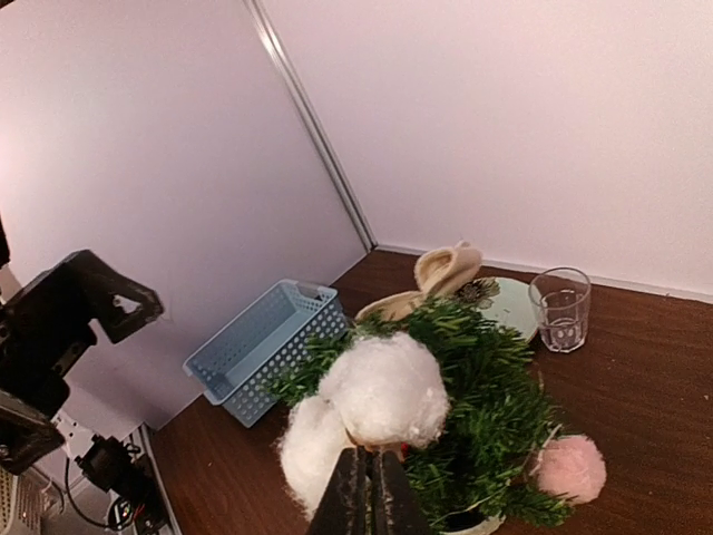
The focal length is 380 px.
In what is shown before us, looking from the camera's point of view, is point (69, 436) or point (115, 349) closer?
point (69, 436)

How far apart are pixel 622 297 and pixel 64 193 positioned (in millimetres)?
978

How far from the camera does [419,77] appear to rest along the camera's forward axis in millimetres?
586

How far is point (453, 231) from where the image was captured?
75.6cm

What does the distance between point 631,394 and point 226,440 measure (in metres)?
0.610

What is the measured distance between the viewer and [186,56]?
0.659 m

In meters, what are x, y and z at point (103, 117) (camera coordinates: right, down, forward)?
(-0.503, -0.287, 0.576)

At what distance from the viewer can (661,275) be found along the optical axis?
1.471 ft

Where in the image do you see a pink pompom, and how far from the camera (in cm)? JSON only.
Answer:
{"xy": [570, 468], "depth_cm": 20.0}

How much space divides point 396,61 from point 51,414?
26.50 inches

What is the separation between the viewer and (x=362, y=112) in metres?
0.739

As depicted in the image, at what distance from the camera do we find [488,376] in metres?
0.227

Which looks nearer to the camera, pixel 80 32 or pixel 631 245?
pixel 631 245

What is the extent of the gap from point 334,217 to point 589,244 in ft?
2.009

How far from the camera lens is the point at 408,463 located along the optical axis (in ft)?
0.615

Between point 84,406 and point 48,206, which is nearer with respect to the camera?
point 48,206

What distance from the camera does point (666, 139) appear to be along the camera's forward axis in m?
0.349

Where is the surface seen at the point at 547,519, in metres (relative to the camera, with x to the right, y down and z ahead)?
(0.118, 0.161, 0.182)
